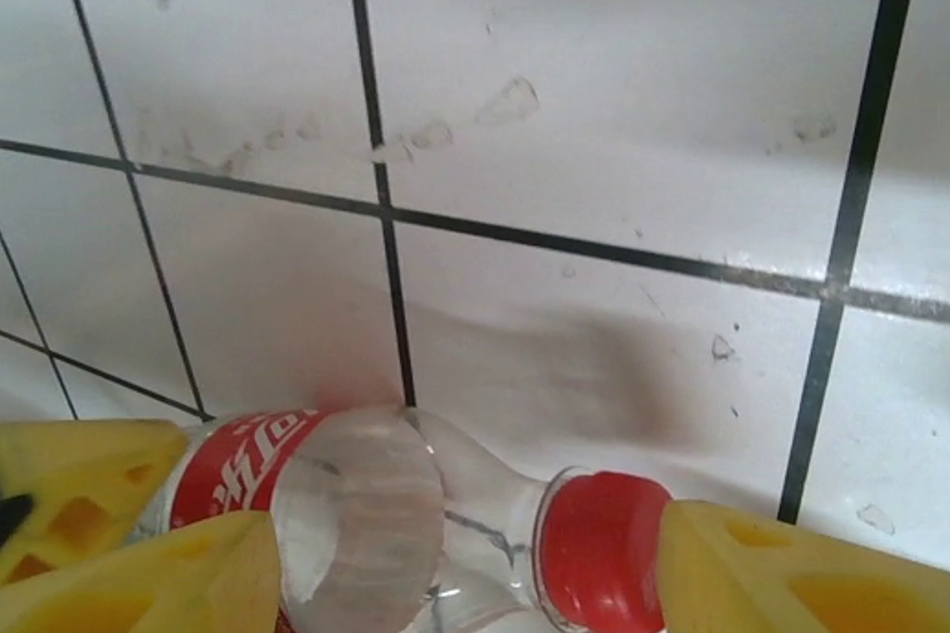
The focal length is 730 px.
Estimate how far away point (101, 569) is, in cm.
7.3
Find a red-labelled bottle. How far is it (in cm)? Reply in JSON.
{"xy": [565, 553], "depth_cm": 13.5}
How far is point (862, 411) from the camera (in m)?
0.14
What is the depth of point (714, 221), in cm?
13.6
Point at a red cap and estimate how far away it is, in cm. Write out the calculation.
Position in the image: (602, 521)
Edges: (598, 631), (607, 472)
Span in pixels = √((607 - 598)² + (631 - 472)²) = 159 px
Actual span ≈ 2.9 cm
Distance from the camera = focal length × actual span / span in pixels = 730 × 2.9 / 159 = 13.3 cm
